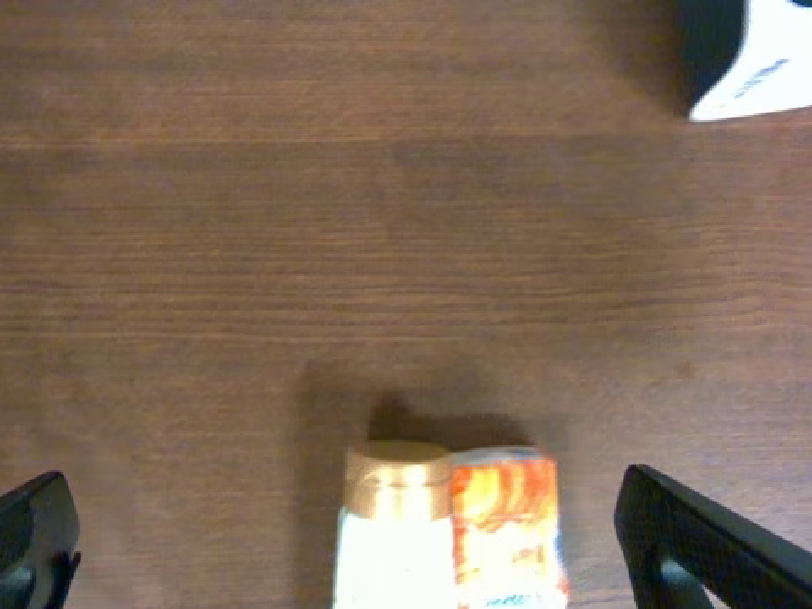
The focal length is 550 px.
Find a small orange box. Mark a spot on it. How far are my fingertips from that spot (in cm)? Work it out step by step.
Where the fingertips would meet: at (344, 500), depth ~ 9.5 cm
Small orange box: at (504, 488), depth ~ 24.9 cm
Forward = object depth - fingertip depth = 24.9 - 9.5 = 15.4 cm
Right of the fingertips ~ 7.1 cm
Down from the fingertips ~ 4.9 cm
Distance = sqrt(forward**2 + right**2 + down**2) = sqrt(15.4**2 + 7.1**2 + 4.9**2) = 17.7 cm
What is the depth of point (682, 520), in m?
0.078
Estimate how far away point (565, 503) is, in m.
0.276
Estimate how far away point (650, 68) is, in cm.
29.3
